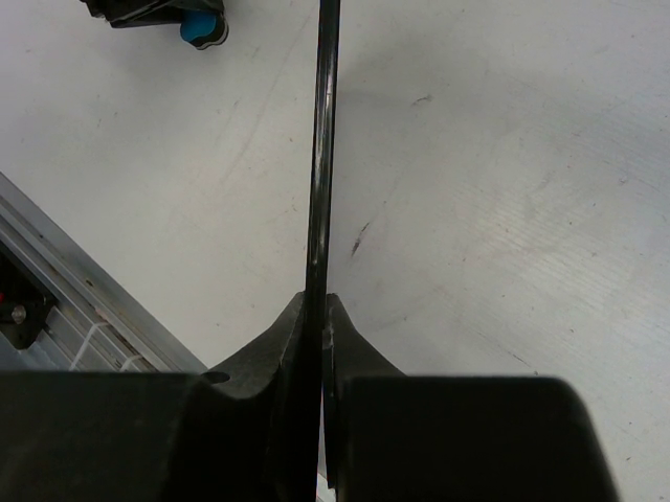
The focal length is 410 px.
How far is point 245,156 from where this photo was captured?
35.0cm

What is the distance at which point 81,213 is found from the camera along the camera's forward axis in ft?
1.366

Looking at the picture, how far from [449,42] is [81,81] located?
1.239ft

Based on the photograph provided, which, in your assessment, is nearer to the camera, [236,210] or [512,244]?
[512,244]

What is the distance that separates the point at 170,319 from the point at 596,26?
1.286 ft

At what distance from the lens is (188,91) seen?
0.376 metres

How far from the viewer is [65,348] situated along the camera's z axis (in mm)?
411

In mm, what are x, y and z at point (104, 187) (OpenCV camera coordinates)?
(-231, -70, 407)

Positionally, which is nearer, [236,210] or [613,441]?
[613,441]

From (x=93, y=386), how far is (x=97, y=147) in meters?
0.456

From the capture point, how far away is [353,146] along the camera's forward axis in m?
0.316

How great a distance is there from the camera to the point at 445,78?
0.965ft

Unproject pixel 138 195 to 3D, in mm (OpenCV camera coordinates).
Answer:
(-188, -60, 390)

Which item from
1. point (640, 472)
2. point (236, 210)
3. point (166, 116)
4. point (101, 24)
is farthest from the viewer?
point (101, 24)

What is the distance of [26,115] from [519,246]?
1.733 ft

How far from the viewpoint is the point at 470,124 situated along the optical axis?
0.937ft

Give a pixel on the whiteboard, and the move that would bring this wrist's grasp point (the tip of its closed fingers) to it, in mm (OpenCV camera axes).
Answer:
(440, 209), offset (80, -50, 140)

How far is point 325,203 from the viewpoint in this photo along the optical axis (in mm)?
110
